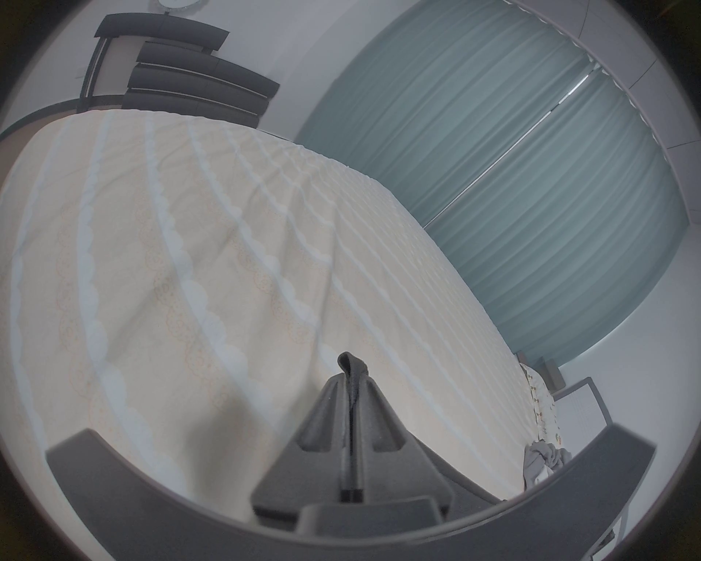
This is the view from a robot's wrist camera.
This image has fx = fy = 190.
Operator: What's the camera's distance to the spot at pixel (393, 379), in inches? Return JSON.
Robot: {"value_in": 8.0}
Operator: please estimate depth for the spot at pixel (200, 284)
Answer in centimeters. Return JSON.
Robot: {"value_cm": 12.6}
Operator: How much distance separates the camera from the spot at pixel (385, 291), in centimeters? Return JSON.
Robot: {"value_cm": 30.8}
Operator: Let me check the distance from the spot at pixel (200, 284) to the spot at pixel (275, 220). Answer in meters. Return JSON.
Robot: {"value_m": 0.133}
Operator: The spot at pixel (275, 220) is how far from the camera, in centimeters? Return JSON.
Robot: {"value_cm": 23.0}
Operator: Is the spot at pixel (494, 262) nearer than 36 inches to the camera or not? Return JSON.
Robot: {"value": false}
